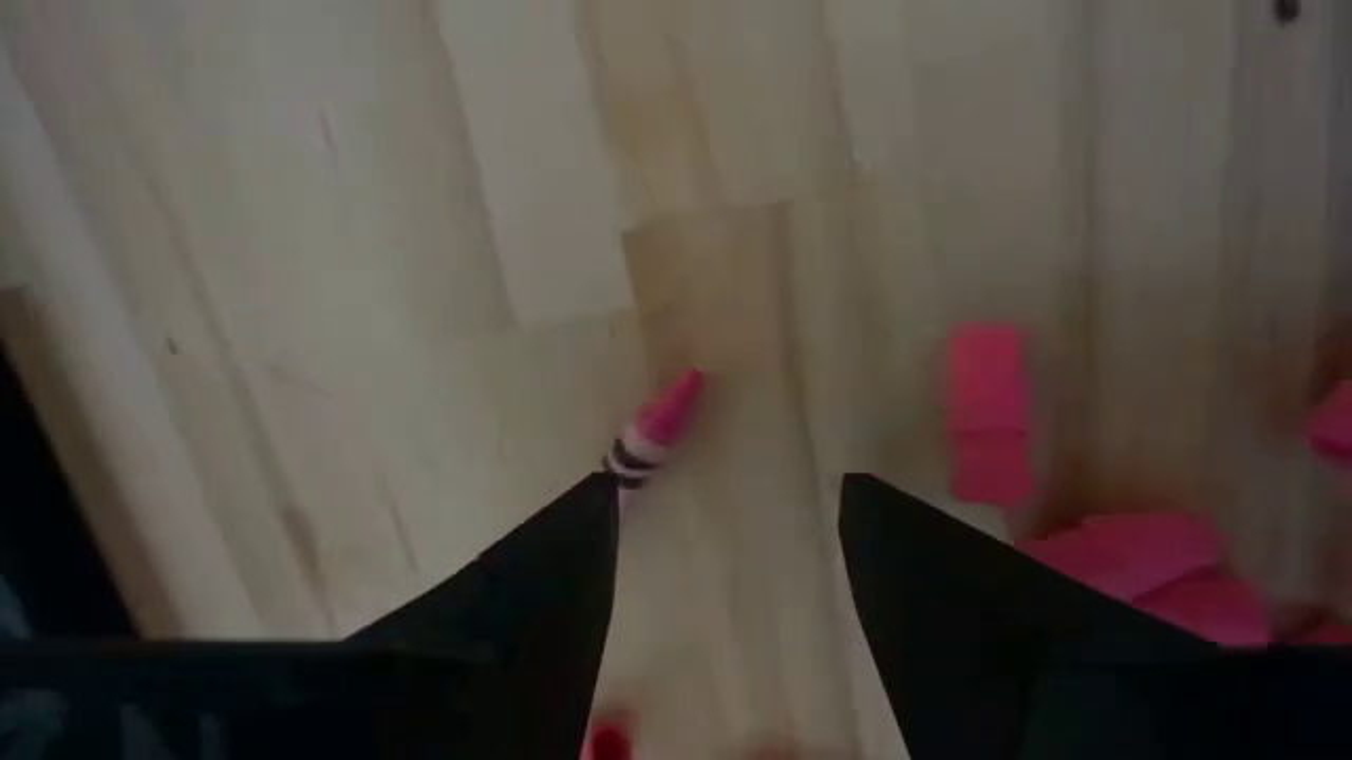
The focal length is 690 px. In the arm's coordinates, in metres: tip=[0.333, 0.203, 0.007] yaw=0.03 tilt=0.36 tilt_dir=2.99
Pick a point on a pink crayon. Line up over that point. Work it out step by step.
Pink crayon: at (655, 431)
Spot straight below the gripper: (752, 491)
Offset right in the image ≈ -0.015 m
Offset up in the image ≈ 0.011 m
Image right, in the arm's axes = (cos(yaw), sin(yaw)) = (cos(0.03), sin(0.03)) = (1.000, 0.030)
Image up, in the arm's axes = (-sin(yaw), cos(yaw)) = (-0.030, 1.000)
Move = offset right * image right + offset up * image up = -0.015 * (1.000, 0.030) + 0.011 * (-0.030, 1.000) = (-0.015, 0.011) m
Goal = tip + move = (0.333, 0.203) + (-0.015, 0.011) = (0.318, 0.214) m
Distance to move = sqrt((-0.015)^2 + 0.011^2) = 0.019 m
Already lined up (within 0.02 m)? 0.019 < 0.02, so yes
